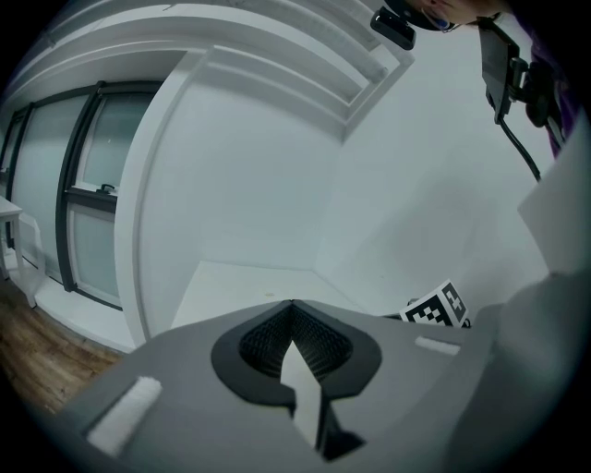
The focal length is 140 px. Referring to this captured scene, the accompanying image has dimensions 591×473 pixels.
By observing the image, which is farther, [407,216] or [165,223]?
[165,223]

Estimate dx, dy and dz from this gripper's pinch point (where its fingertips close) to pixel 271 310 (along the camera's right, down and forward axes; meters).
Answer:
(-0.024, 0.000, -0.019)

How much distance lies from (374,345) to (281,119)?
0.861 meters

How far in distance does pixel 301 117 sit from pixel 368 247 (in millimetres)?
761

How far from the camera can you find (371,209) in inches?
21.67

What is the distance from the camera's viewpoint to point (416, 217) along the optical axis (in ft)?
1.255

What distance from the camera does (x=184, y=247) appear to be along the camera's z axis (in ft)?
1.758

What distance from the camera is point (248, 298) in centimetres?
40.5

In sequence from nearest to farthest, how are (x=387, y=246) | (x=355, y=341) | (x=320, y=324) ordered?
(x=355, y=341), (x=320, y=324), (x=387, y=246)

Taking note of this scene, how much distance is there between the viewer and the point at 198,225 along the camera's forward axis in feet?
1.804

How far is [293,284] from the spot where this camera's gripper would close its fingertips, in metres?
0.512

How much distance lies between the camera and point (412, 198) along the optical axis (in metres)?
0.399

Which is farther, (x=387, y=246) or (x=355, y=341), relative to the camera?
(x=387, y=246)

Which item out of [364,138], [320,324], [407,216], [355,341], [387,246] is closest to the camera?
[355,341]

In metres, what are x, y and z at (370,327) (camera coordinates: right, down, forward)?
(0.043, 0.052, 0.064)

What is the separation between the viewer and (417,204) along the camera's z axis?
14.97 inches

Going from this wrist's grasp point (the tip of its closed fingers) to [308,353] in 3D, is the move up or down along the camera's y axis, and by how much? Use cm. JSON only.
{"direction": "down", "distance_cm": 3.1}

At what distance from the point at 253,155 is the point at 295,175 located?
0.228 m

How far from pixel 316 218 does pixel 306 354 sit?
0.734m

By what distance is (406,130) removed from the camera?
411 mm

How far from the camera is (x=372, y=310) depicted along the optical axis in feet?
1.486

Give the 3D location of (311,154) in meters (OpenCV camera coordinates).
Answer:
(0.097, -0.446, 0.705)

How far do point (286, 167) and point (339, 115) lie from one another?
0.569 meters

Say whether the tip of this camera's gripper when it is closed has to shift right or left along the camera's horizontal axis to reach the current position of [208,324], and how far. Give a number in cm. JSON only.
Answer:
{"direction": "left", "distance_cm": 5.8}

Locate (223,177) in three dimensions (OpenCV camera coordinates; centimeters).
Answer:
(-31.7, -25.6, 55.7)

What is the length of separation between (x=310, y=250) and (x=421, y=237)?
0.556 m

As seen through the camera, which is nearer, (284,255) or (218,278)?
(218,278)
